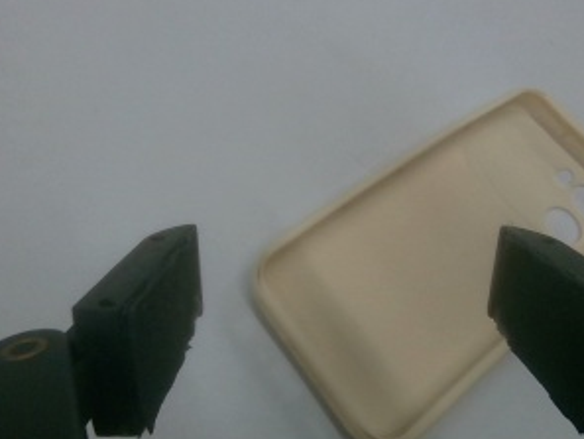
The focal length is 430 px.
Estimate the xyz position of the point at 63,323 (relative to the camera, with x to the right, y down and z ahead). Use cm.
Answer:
(-7.8, 3.6, 14.9)

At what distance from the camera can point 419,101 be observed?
205 millimetres

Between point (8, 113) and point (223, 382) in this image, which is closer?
point (223, 382)

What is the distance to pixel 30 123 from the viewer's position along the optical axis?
7.04 inches

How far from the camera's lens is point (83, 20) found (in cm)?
20.3

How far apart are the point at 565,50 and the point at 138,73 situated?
0.227 meters

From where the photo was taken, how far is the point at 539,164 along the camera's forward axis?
0.644 ft

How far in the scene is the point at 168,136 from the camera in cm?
18.3

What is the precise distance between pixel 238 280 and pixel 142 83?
10.0cm

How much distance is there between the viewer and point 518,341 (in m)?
0.087

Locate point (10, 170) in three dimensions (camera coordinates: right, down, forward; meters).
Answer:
(-0.109, -0.019, 0.170)

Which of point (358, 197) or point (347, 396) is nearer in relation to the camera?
point (347, 396)

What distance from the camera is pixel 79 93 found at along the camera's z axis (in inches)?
7.36

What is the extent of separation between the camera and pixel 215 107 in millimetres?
191

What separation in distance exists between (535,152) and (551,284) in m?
0.147

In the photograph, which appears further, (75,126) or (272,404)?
(75,126)

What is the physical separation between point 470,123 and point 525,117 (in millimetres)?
33

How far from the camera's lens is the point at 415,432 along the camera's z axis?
0.137 meters

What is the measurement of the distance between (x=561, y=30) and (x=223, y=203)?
21.9 centimetres

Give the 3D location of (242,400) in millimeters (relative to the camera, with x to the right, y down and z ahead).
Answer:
(-16, 61, 144)
